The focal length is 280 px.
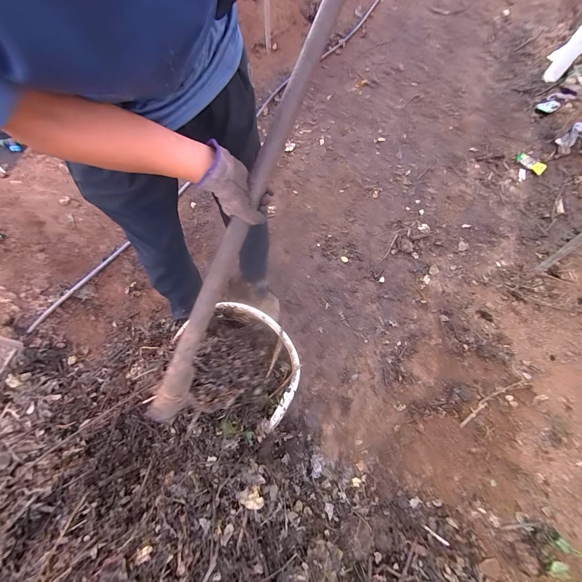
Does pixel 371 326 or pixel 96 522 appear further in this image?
pixel 371 326

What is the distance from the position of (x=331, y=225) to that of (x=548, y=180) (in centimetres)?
103.7

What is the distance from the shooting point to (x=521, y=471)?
30.07 inches

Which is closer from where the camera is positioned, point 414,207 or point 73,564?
point 73,564

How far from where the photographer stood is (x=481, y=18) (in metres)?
1.715

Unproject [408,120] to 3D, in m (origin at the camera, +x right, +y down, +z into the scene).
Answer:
(0.599, -0.867, 1.405)

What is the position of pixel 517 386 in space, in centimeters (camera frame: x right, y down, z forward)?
(70.4, 29.7, 85.8)

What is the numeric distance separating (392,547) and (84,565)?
0.740 m

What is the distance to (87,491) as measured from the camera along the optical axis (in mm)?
702

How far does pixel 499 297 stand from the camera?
1002 millimetres

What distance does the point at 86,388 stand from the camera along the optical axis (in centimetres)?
91.1

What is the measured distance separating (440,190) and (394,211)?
9.93 inches

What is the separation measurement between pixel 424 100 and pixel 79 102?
168.8 cm

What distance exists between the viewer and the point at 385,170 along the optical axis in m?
1.277

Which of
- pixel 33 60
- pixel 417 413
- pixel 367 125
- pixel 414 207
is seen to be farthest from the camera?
pixel 367 125

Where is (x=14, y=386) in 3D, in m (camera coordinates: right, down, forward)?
(-0.882, 0.306, 0.880)

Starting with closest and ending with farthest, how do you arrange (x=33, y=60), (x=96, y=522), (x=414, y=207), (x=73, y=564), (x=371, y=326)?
(x=33, y=60)
(x=73, y=564)
(x=96, y=522)
(x=371, y=326)
(x=414, y=207)

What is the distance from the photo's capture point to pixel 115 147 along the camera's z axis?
0.360m

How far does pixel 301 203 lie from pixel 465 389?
3.127ft

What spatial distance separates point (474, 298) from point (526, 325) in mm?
173

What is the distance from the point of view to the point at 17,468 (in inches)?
29.10

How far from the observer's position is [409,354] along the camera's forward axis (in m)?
0.968

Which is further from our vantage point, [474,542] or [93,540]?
[474,542]
